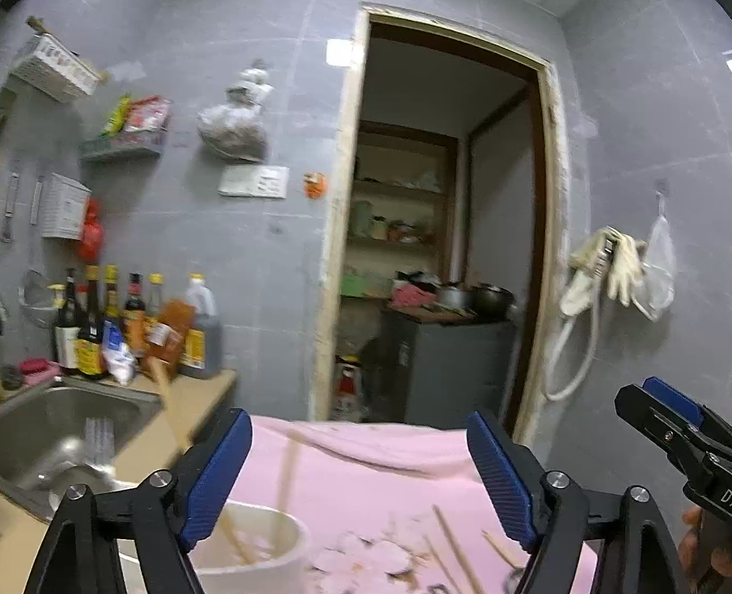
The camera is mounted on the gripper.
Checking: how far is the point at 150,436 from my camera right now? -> 0.407 metres
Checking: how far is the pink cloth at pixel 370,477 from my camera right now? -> 0.404 metres
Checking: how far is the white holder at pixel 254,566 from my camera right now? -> 0.122 metres
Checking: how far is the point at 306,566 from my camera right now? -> 0.232 metres
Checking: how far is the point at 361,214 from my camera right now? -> 2.134 metres
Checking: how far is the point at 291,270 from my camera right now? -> 0.812 metres
